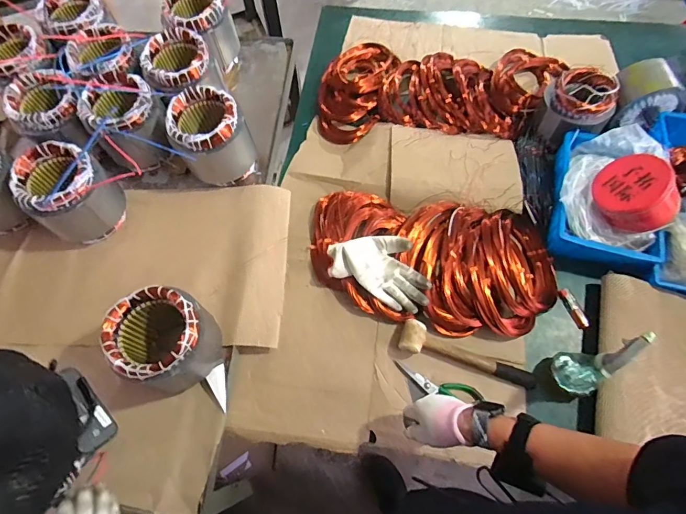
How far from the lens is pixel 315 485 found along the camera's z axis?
55.88 inches

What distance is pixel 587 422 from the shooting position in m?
0.749

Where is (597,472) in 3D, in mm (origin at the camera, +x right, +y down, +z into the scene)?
(288, 244, 465)

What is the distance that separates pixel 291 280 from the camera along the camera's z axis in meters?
0.874

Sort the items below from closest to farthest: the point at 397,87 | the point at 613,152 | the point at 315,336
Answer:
1. the point at 315,336
2. the point at 613,152
3. the point at 397,87

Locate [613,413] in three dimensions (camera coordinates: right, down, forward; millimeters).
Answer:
(482, 278, 732)

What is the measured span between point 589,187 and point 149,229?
37.76 inches

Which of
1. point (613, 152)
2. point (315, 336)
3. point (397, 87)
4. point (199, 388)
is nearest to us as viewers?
point (199, 388)

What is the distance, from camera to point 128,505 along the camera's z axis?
67.5cm

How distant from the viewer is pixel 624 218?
83.6 centimetres

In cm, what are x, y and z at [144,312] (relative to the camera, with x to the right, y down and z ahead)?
(-34.3, 9.6, 71.0)

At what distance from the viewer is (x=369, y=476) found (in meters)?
1.441

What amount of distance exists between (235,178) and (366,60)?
52.6cm

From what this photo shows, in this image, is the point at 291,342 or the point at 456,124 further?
the point at 456,124

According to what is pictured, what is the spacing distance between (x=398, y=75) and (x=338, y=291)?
24.80 inches

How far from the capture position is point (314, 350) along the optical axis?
82.3 centimetres

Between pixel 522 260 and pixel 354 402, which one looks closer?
pixel 354 402

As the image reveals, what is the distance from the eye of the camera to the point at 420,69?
110.6 cm

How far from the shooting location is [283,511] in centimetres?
138.7

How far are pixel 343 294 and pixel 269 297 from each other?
15.3 centimetres

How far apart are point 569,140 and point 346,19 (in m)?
0.778

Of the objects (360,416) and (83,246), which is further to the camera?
(83,246)

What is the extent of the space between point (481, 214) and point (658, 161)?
0.345 m
